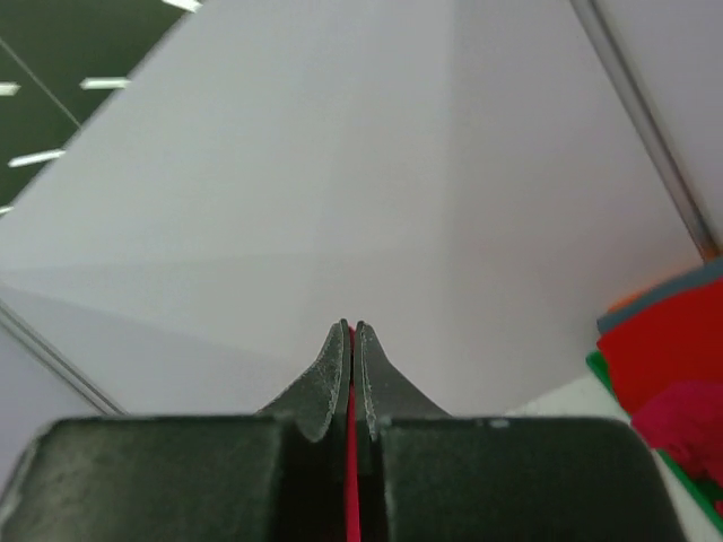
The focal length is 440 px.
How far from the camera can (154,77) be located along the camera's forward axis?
0.708 meters

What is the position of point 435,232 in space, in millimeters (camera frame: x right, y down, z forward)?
(132, -70, 770)

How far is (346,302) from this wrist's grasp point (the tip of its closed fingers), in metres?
0.699

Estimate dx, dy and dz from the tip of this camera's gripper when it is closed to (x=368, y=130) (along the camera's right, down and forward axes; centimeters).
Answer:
(1.7, -24.9, 56.1)

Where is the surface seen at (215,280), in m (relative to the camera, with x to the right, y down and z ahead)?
(-0.280, 0.016, 0.856)

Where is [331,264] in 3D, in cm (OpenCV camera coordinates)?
(-5.2, -1.4, 81.7)

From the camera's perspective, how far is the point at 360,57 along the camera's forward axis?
666 millimetres

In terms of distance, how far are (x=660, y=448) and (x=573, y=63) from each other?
1.762 ft

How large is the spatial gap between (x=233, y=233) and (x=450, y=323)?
440mm

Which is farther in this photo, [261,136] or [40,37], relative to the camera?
[40,37]

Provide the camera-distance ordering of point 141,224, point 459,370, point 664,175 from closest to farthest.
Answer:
1. point 664,175
2. point 141,224
3. point 459,370

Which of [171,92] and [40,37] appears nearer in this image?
[171,92]

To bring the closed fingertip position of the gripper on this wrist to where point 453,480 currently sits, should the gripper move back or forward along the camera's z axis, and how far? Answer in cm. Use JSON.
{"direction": "back", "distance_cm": 11.8}

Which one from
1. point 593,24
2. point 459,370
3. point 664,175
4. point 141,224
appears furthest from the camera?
point 459,370

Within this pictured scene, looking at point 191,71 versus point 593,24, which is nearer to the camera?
point 593,24

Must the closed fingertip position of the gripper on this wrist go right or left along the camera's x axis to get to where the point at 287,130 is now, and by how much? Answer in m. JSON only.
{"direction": "left", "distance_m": 0.116}

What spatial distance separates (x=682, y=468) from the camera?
560mm

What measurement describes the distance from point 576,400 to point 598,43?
1.986 ft

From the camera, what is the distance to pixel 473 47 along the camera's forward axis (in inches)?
25.40

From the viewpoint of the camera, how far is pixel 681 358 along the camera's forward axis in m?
0.612

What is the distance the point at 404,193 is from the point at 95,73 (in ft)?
3.036

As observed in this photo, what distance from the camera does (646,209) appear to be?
2.349 feet

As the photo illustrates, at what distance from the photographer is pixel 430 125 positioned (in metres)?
0.698

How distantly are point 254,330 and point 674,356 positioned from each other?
715mm

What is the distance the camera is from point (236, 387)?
0.964m

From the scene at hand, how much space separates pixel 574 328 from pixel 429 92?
502 mm

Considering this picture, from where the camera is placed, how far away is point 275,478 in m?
0.034
